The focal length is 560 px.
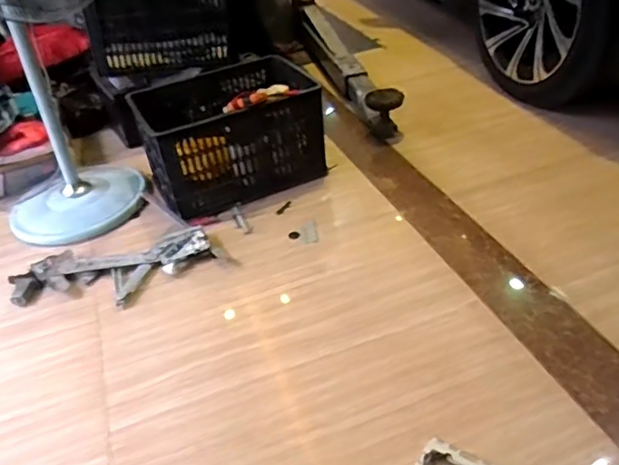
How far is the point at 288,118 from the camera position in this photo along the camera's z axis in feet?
5.166

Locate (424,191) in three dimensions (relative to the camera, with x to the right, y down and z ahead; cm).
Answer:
(32.2, -11.6, 158.3)

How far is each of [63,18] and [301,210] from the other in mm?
1298

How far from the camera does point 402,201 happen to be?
158.2 cm

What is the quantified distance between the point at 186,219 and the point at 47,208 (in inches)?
17.93

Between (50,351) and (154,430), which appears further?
(50,351)

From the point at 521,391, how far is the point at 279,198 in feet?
2.820

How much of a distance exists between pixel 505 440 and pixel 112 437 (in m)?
0.708

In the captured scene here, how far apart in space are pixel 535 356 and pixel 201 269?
0.794m

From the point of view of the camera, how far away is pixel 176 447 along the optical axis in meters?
1.009

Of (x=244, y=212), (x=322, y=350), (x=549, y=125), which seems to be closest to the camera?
(x=322, y=350)

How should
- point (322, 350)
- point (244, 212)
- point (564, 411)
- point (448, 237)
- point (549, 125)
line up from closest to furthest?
point (564, 411)
point (322, 350)
point (448, 237)
point (244, 212)
point (549, 125)

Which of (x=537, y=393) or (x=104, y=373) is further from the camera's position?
(x=104, y=373)

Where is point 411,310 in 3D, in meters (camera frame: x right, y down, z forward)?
(0.234, 0.178, 1.295)

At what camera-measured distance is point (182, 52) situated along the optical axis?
192.0 centimetres

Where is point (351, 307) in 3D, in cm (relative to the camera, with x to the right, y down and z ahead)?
(9.4, 16.6, 125.5)

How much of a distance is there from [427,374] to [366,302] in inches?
9.11

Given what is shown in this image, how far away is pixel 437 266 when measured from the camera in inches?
53.34

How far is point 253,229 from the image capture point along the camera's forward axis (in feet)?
5.041

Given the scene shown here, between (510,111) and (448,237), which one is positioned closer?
(448,237)

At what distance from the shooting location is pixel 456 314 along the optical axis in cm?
124.0

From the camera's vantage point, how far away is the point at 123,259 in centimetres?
145.8

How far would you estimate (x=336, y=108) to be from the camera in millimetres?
2192
